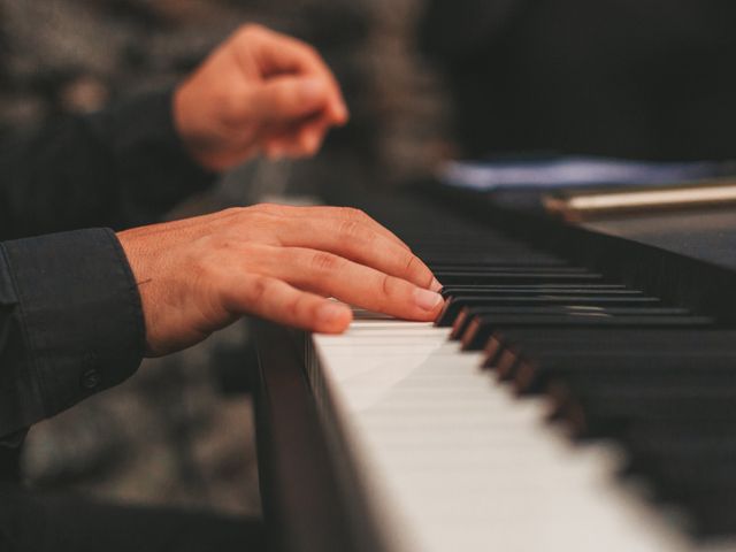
Q: How far does the camera sit from the black piano key located at (x=618, y=322) in inches?
A: The depth is 18.4 inches.
Q: Give the true size of the black piano key located at (x=618, y=322) along its longest axis. Measure in inches.
A: 3.6 inches, roughly.
